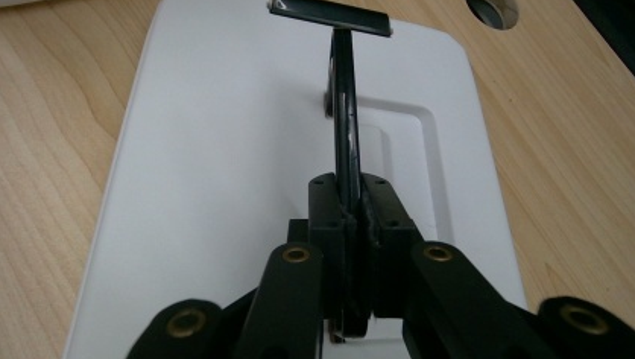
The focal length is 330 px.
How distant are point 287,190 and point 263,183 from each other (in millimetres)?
12

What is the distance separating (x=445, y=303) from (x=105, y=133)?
0.17m

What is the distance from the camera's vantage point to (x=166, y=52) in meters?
0.15

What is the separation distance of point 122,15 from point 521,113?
10.40 inches

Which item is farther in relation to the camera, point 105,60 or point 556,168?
point 556,168

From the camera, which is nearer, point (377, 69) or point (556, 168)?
point (377, 69)

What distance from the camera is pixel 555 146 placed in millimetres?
232

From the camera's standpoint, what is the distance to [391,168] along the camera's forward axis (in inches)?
6.71

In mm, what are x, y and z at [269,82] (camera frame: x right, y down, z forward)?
(-24, -49, 166)

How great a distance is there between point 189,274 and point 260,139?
0.219 feet

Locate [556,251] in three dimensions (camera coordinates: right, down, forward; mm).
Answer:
(152, 46, 207)

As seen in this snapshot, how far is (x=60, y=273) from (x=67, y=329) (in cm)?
2.4

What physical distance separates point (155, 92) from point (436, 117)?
5.63 inches

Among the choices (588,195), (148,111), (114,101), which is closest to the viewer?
(148,111)

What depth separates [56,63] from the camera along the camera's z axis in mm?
168

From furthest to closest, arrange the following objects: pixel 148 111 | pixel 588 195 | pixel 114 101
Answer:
pixel 588 195 → pixel 114 101 → pixel 148 111

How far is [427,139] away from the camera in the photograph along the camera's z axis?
0.18 meters

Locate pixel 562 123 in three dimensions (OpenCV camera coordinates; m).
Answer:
(0.181, -0.041, 0.240)

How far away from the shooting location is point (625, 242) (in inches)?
8.76

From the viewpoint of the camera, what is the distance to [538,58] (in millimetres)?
254

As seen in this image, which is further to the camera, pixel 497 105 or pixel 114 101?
pixel 497 105

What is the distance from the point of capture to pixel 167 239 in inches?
5.28

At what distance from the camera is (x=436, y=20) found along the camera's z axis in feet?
0.79
